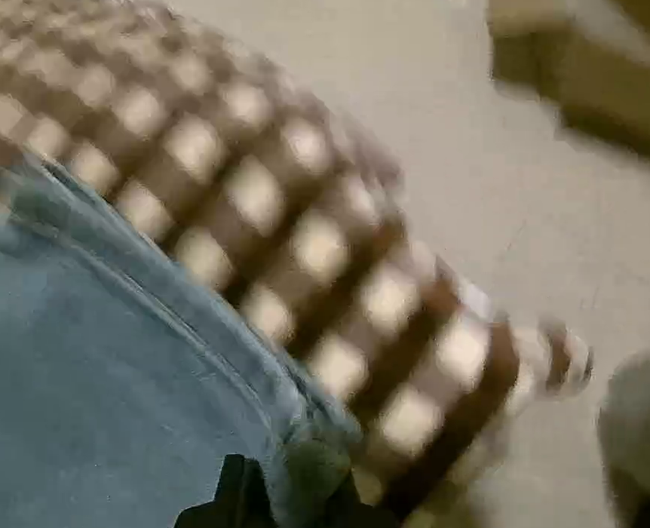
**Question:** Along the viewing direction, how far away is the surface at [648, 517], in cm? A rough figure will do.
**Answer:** Close to 47 cm.

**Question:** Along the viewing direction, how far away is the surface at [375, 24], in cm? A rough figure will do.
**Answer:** Close to 73 cm.

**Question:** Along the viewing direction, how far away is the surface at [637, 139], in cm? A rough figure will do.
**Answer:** Close to 57 cm.

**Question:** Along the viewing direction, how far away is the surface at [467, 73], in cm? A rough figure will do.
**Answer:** Close to 68 cm.

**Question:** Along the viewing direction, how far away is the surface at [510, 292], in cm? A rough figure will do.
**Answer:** Close to 58 cm.

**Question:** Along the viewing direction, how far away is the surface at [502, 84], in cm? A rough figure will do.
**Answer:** Close to 67 cm.

